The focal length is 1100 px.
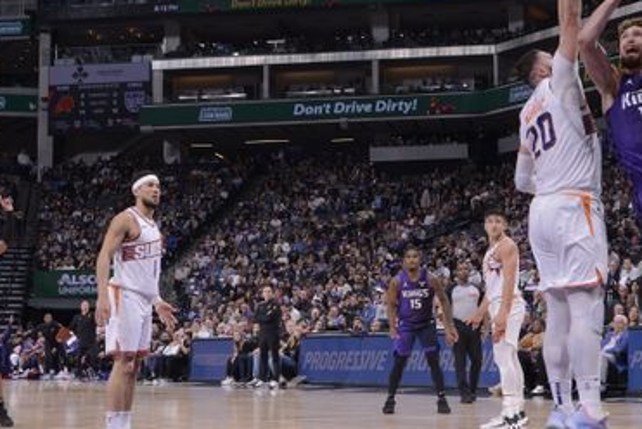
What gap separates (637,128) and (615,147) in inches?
15.1

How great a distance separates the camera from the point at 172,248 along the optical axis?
38.3 metres

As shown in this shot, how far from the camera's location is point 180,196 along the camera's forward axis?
41151 mm

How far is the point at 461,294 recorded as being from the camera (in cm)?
1659

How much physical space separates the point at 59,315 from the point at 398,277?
28.2 m

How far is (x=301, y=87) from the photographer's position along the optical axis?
44895 mm

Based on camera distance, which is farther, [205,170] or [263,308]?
[205,170]

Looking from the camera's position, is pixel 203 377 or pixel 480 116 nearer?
pixel 203 377

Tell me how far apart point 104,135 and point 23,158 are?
3301 mm

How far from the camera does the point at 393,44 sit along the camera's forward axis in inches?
1640

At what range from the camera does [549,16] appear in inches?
1666

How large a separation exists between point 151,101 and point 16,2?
7.07 m

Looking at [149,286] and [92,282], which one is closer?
[149,286]

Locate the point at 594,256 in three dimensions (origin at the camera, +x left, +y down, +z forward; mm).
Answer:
(-1564, 243, 6209)

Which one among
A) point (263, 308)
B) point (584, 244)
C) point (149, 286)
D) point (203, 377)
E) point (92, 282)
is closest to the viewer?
point (584, 244)

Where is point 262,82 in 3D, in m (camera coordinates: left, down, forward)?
(2.29, -5.21, 43.57)

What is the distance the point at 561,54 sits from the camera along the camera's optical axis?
6.21 m

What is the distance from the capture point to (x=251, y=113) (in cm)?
4079

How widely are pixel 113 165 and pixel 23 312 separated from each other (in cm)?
771

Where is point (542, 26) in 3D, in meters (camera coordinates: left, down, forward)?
(-8.55, -7.25, 41.94)

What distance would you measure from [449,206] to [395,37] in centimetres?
1043

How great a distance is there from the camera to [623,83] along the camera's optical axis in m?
6.23

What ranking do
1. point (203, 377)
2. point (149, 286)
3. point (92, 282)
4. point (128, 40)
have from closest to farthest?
1. point (149, 286)
2. point (203, 377)
3. point (92, 282)
4. point (128, 40)
